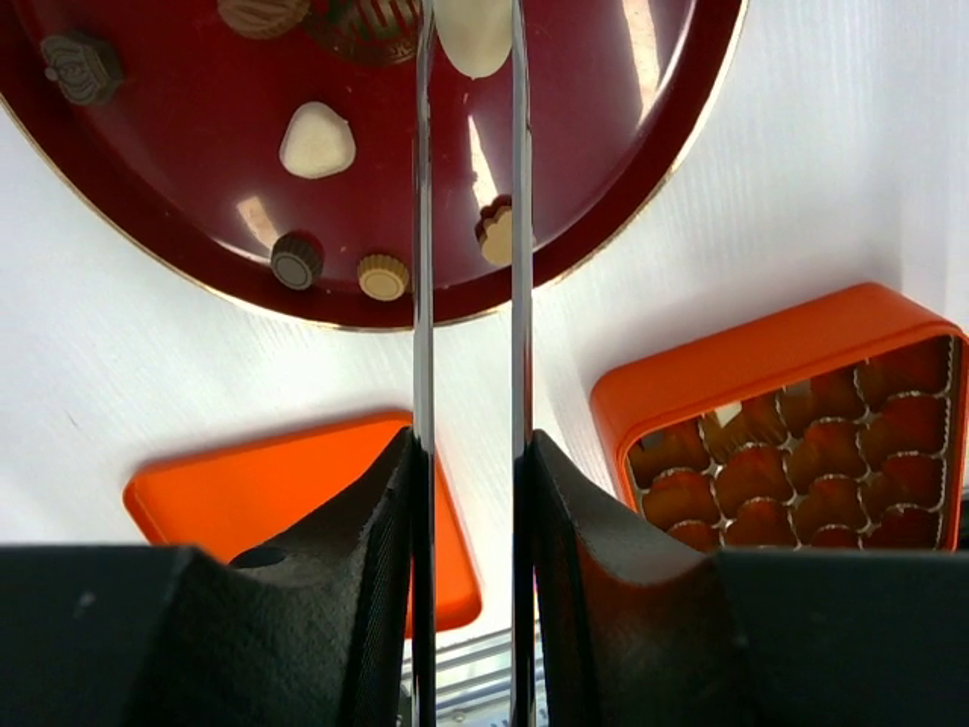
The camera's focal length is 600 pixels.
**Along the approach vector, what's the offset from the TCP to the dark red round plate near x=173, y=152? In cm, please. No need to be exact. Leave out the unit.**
16

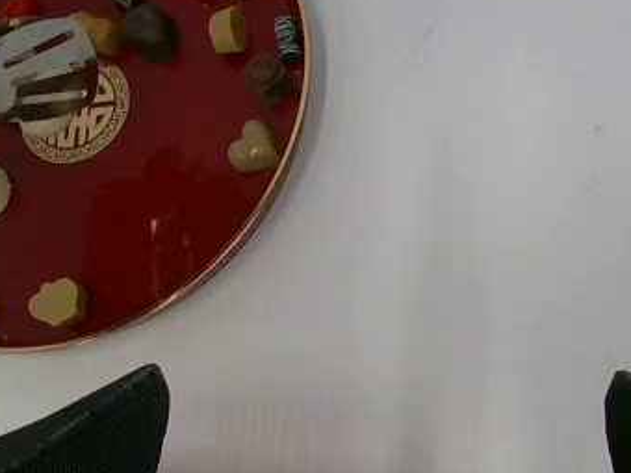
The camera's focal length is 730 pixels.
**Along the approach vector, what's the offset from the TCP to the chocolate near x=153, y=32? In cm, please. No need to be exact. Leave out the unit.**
30

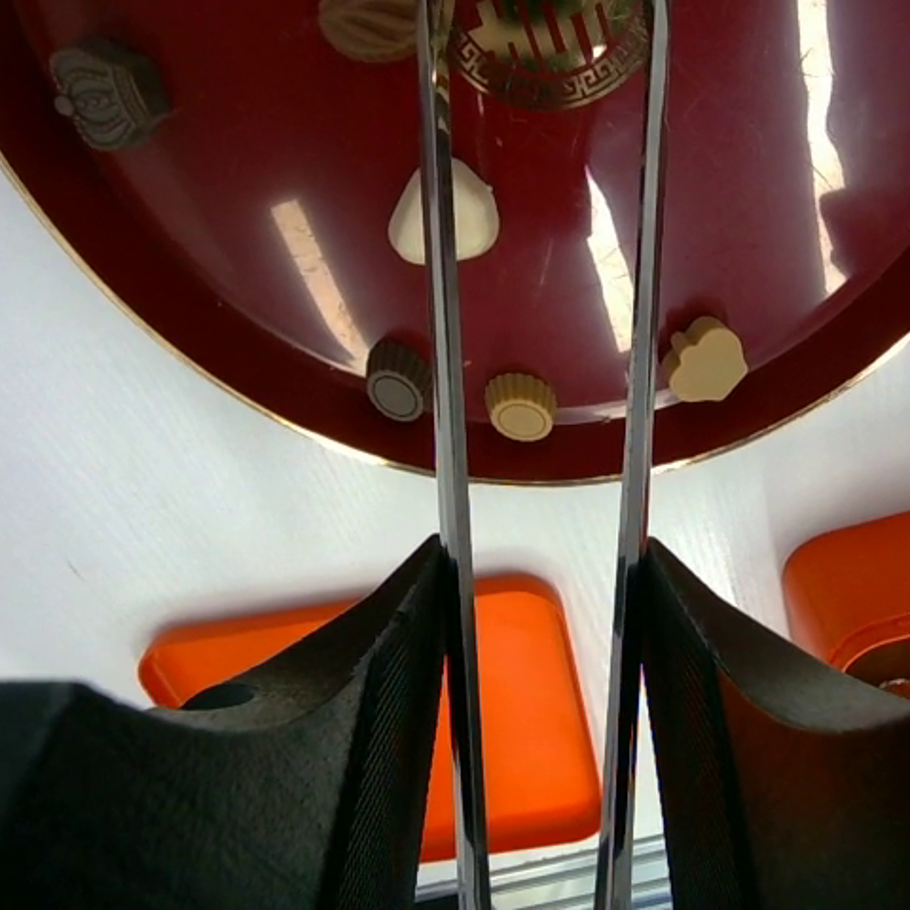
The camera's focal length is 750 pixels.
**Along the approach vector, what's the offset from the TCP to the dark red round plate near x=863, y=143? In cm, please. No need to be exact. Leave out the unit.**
13

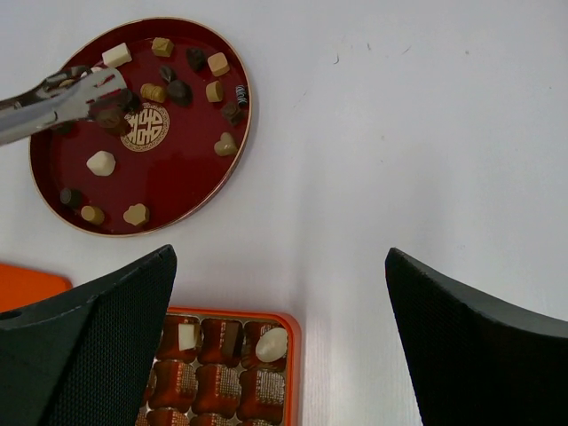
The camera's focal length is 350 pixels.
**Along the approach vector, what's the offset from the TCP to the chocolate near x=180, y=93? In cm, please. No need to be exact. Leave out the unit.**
31

